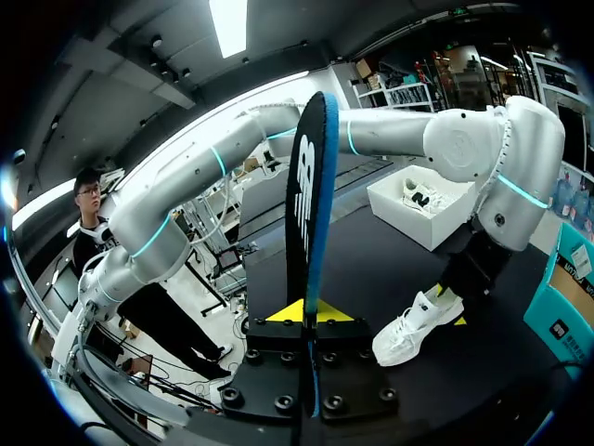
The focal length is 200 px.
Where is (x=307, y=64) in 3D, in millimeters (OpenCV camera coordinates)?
(-81, -3994, 3510)

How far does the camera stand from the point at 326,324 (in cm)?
8.5

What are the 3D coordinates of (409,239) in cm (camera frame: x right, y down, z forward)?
(37.1, 4.0, 66.7)

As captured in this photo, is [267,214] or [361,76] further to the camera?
[361,76]

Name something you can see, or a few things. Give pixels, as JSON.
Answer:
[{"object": "insole", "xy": [311, 204]}]

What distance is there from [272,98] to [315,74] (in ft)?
4.218

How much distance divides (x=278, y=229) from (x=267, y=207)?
0.393 m

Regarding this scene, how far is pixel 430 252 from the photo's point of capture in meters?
0.577

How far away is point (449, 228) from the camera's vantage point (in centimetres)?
56.3

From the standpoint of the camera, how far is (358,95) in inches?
157.30

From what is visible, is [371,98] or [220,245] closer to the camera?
[220,245]

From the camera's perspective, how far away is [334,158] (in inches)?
2.89

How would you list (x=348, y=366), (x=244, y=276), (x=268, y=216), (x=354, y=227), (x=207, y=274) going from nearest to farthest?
(x=348, y=366) < (x=354, y=227) < (x=268, y=216) < (x=244, y=276) < (x=207, y=274)

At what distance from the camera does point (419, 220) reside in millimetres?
562

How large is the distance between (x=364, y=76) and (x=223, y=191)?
435.2 centimetres

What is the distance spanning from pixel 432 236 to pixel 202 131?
4929 mm

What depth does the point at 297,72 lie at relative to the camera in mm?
3559

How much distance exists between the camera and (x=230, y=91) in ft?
11.094
